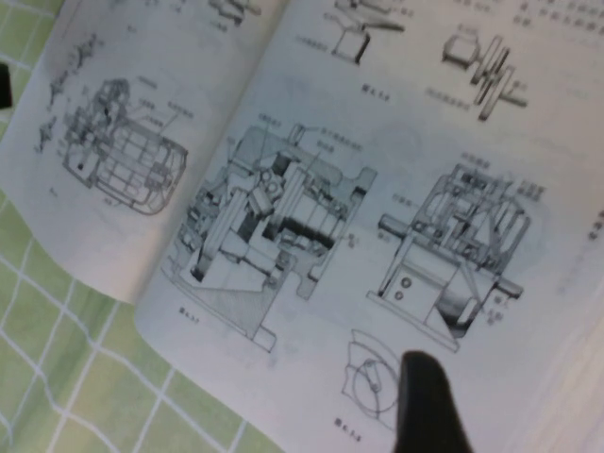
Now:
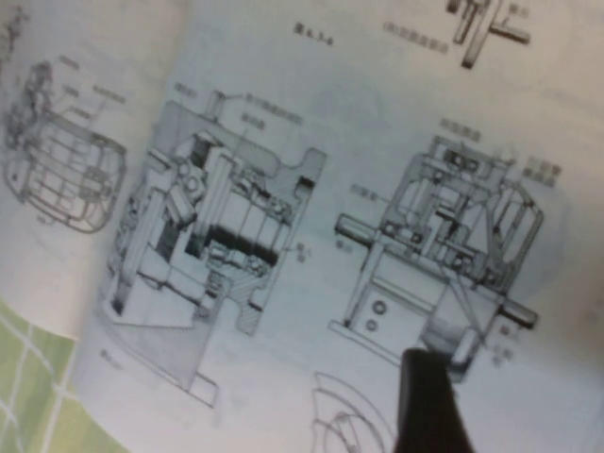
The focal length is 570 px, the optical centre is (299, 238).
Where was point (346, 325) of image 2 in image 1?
[380, 295]
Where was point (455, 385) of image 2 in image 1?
[459, 340]
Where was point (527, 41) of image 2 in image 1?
[525, 105]
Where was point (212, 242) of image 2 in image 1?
[285, 229]
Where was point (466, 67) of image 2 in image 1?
[482, 120]
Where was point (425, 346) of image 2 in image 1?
[437, 311]
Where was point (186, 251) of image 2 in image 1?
[263, 235]
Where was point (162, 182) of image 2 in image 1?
[245, 184]
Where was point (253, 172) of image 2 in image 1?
[321, 181]
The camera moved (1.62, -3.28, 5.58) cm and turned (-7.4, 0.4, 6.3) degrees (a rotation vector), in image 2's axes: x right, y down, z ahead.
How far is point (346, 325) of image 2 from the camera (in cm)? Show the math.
Match in image 1: (380, 295)
Lens distortion: small
Without the rotation = (380, 295) rotated by (7.4, -0.4, -6.3) degrees = (377, 212)
Parallax in y = 212 - 325 = -113 px
Pixels from centre = 212 - 238 = -26 px
Depth = (focal length · move down - pixels from centre · move ahead) / parallax = (570 · (-3.28) - (-26) · 5.58) / (-113) = (-1869.6 - (-145.08)) / (-113) = -1724.52 / (-113) = 15.3 cm
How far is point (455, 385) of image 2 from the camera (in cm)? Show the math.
Match in image 1: (459, 340)
Lens distortion: small
Without the rotation = (459, 340) rotated by (7.4, -0.4, -6.3) degrees = (459, 248)
Parallax in y = 248 - 385 = -137 px
Pixels from centre = 248 - 238 = 10 px
Depth = (focal length · move down - pixels from centre · move ahead) / parallax = (570 · (-3.28) - 10 · 5.58) / (-137) = (-1869.6 - 55.8) / (-137) = -1925.4 / (-137) = 14.1 cm
